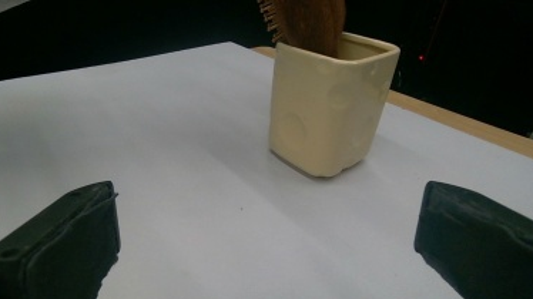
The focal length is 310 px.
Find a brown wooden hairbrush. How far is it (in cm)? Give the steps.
Position in the image: (304, 22)
Endpoints: (268, 28), (342, 28)
Apparent size = 342 - 268 = 74 px
Physical size ≈ 6.2 cm
Distance from the camera = focal length * physical size / apparent size = 310 * 6.2 / 74 = 26.0 cm
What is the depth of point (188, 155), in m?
0.31
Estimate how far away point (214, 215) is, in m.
0.25
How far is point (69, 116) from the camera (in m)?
0.38
